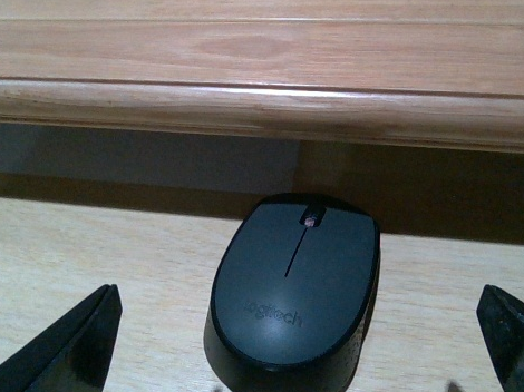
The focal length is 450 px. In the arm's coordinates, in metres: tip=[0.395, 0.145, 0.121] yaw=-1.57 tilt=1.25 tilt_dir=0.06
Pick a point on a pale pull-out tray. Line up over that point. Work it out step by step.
Pale pull-out tray: at (29, 283)
Spot straight below the gripper: (306, 389)
Error right in the picture ≈ -0.128 m
Error up in the picture ≈ 0.058 m
Picture right, in the arm's axes = (cos(yaw), sin(yaw)) = (cos(-1.57), sin(-1.57)) = (0.001, -1.000)
Picture up, in the arm's axes = (-sin(yaw), cos(yaw)) = (1.000, 0.001)
Move = error right · picture right + error up · picture up = -0.128 · (0.001, -1.000) + 0.058 · (1.000, 0.001) = (0.058, 0.128) m
Target = tip + move = (0.395, 0.145) + (0.058, 0.128) = (0.453, 0.273) m
Length of the move = √(0.058² + 0.128²) = 0.141 m
Lined up before moving (within 0.02 m)? 0.141 ≥ 0.02, so no
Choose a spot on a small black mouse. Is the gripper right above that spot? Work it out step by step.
Small black mouse: at (297, 301)
Spot straight below the gripper: (306, 389)
Error right in the picture ≈ -0.001 m
Error up in the picture ≈ 0.027 m
Picture right, in the arm's axes = (cos(yaw), sin(yaw)) = (cos(-1.57), sin(-1.57)) = (0.001, -1.000)
Picture up, in the arm's axes = (-sin(yaw), cos(yaw)) = (1.000, 0.001)
Move = error right · picture right + error up · picture up = -0.001 · (0.001, -1.000) + 0.027 · (1.000, 0.001) = (0.027, 0.001) m
Target = tip + move = (0.395, 0.145) + (0.027, 0.001) = (0.422, 0.146) m
Length of the move = √(0.027² + 0.001²) = 0.027 m
Lined up (within 0.02 m)? 0.027 ≥ 0.02, so no
